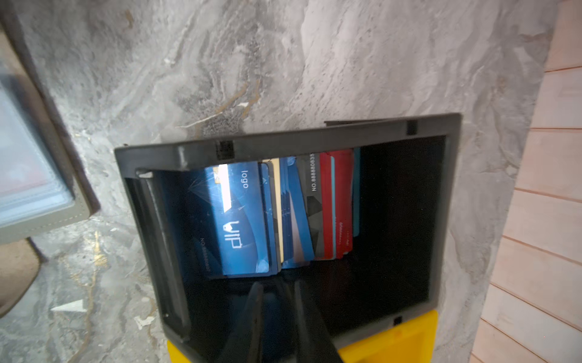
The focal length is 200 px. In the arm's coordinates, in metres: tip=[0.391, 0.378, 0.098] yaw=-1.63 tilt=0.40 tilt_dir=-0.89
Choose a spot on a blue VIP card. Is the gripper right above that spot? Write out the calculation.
Blue VIP card: at (225, 194)
Going straight down, the gripper lands at: (251, 235)
Offset right in the picture ≈ -0.017 m
Offset up in the picture ≈ 0.029 m
Picture right, in the arm's axes = (cos(yaw), sin(yaw)) = (cos(-1.63), sin(-1.63)) = (-0.059, -0.998)
Picture up, in the arm's axes = (-sin(yaw), cos(yaw)) = (0.998, -0.059)
Move = offset right × picture right + offset up × picture up = -0.017 × (-0.059, -0.998) + 0.029 × (0.998, -0.059) = (0.030, 0.015) m
New position = tip + move = (0.391, 0.378) + (0.030, 0.015) = (0.421, 0.393) m
Distance to move = √(0.030² + 0.015²) = 0.034 m
Lined up (within 0.02 m)? 0.034 ≥ 0.02, so no
